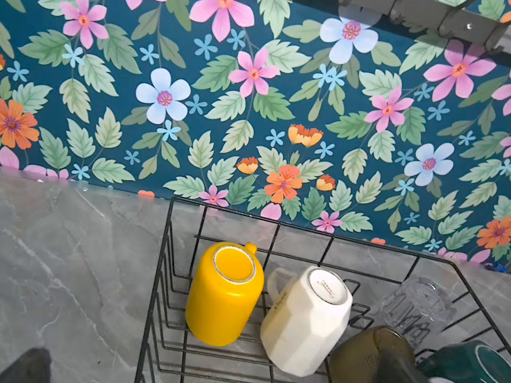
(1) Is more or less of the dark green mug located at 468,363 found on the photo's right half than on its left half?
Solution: more
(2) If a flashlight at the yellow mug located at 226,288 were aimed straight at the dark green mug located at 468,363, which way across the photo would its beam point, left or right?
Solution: right
